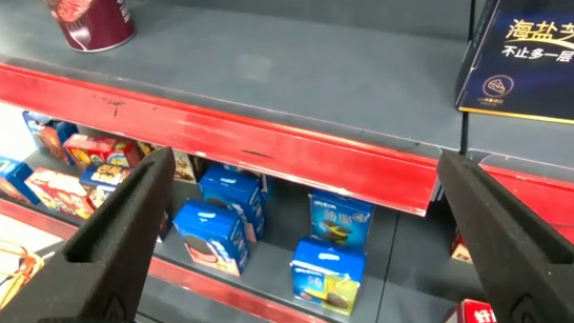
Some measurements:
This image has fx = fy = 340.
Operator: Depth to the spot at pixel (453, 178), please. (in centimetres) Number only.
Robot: 11.2
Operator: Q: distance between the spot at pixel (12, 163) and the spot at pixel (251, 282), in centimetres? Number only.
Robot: 53.5
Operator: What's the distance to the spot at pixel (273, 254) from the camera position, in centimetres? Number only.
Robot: 61.0
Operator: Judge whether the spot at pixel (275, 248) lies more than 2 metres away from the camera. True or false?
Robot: false
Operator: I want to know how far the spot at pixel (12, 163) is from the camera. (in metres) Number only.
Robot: 0.672
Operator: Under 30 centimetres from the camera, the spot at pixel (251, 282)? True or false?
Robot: false
